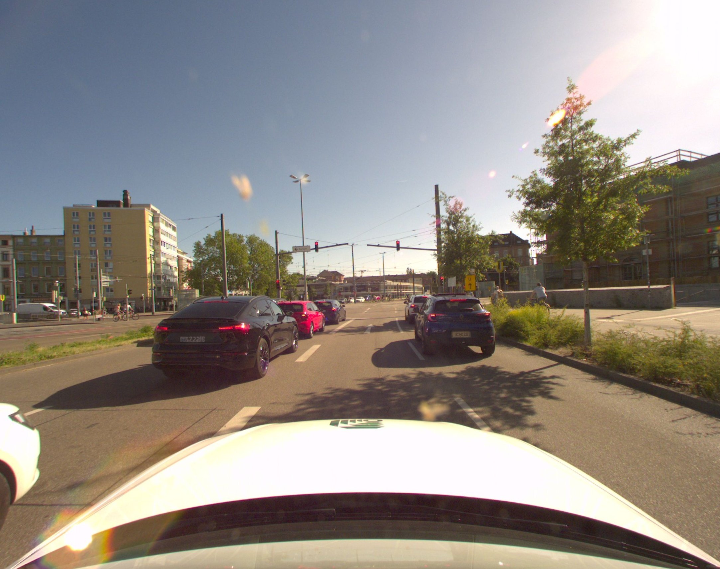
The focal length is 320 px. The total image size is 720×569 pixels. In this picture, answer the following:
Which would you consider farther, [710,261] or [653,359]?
[710,261]

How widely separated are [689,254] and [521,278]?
47.2 ft

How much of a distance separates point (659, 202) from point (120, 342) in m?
45.8

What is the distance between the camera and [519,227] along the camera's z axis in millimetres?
9340

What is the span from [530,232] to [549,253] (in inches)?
56.4

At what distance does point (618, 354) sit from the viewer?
5.98 m

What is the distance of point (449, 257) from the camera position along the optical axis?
1874 centimetres

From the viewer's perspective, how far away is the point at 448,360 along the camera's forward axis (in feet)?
24.8

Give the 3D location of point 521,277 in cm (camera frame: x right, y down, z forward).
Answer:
(1906, -82, 3870)

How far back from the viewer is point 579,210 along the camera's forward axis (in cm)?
786

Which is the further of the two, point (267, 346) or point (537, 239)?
point (537, 239)

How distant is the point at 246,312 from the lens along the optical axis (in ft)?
20.2

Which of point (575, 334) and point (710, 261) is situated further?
point (710, 261)

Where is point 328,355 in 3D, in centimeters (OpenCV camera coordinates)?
(-83, 185, 845)

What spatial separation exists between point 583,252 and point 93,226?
87.3 metres

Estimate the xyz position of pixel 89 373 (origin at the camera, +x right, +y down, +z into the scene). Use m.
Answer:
(-5.70, 1.86, 6.59)

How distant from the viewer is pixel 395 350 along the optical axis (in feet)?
30.2

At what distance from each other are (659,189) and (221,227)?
21.0 meters

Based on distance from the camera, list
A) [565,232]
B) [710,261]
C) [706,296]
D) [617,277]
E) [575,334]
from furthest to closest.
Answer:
[617,277]
[710,261]
[706,296]
[575,334]
[565,232]

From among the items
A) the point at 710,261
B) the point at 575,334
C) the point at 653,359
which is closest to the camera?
the point at 653,359

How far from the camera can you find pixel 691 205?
32.0 meters

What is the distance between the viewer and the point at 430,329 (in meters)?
8.00

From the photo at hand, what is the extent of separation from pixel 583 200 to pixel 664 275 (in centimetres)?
3588
